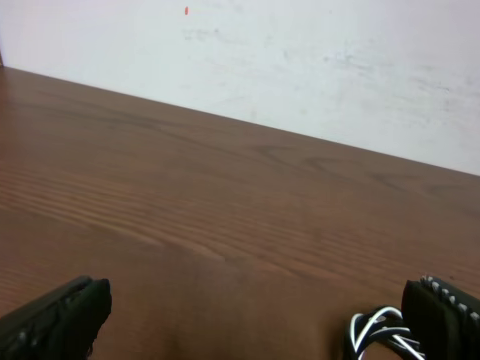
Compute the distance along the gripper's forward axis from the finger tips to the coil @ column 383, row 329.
101 mm
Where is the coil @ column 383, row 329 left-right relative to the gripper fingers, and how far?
right by 95 mm
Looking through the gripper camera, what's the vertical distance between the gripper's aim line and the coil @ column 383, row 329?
down by 139 mm
